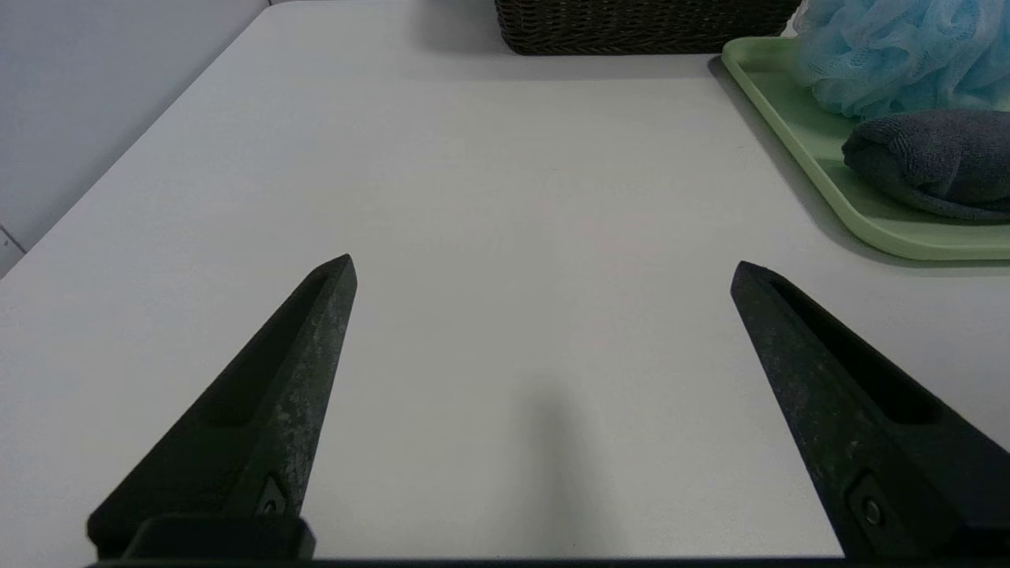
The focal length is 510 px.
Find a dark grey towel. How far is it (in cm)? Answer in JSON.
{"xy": [931, 155], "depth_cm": 23.5}
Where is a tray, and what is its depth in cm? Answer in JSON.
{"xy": [910, 233], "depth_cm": 25.5}
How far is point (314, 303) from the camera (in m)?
0.103
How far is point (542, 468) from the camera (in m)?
0.177
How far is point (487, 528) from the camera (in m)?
0.163
